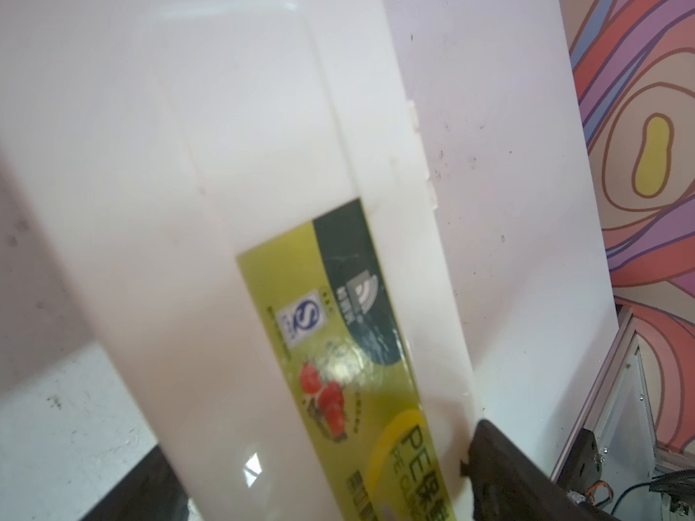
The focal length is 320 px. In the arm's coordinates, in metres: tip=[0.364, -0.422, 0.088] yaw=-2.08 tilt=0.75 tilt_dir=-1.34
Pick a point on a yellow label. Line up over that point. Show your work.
Yellow label: pixel (312, 274)
Spot straight below the gripper: (328, 437)
Error right in the picture ≈ -0.018 m
Error up in the picture ≈ 0.046 m
Picture right, in the arm's axes = (cos(yaw), sin(yaw)) = (cos(-2.08), sin(-2.08)) = (-0.487, -0.873)
Picture up, in the arm's axes = (-sin(yaw), cos(yaw)) = (0.873, -0.487)
Move = error right * picture right + error up * picture up = -0.018 * (-0.487, -0.873) + 0.046 * (0.873, -0.487) = (0.049, -0.007) m
Target = tip + move = (0.364, -0.422) + (0.049, -0.007) = (0.413, -0.429) m
Distance to move = sqrt(0.049^2 + (-0.007)^2) = 0.049 m
Already lined up (within 0.02 m)? 0.049 >= 0.02, so no
